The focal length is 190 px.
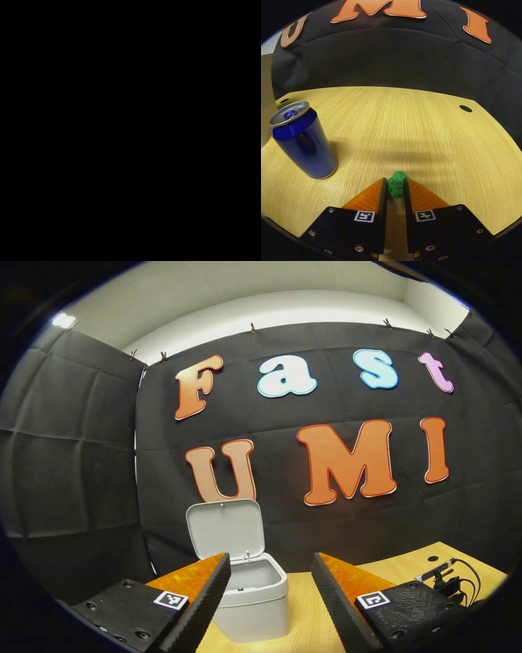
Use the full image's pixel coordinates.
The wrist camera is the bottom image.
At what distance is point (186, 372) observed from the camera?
93.8 centimetres

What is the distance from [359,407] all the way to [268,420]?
38.5cm

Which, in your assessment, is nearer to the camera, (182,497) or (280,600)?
(280,600)

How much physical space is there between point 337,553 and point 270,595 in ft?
1.638

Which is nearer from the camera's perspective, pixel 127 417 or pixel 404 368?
pixel 404 368

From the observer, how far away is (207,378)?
88.7 centimetres

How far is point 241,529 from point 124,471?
27.99 inches

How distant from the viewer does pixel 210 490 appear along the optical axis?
81.1 cm

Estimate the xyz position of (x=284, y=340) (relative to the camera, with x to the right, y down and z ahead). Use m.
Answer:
(0.115, -0.680, 0.786)

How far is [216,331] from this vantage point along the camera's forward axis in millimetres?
971

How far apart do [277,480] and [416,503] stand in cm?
62.0

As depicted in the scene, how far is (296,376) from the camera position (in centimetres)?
74.6

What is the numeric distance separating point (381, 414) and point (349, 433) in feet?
0.587

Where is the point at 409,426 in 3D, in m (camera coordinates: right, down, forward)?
(0.609, -0.150, 0.586)

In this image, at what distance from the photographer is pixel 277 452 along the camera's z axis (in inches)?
29.26

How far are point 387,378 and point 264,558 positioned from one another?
3.032 feet

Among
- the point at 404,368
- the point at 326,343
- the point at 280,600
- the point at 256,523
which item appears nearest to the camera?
the point at 280,600

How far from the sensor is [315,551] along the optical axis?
69.3cm

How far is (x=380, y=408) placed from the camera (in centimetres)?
63.0

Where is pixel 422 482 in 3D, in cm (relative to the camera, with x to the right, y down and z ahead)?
(67.0, 11.2, 55.8)

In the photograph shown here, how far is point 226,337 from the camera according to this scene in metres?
0.911

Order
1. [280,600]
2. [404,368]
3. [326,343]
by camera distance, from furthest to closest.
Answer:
[326,343], [404,368], [280,600]

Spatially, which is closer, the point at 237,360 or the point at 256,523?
the point at 256,523
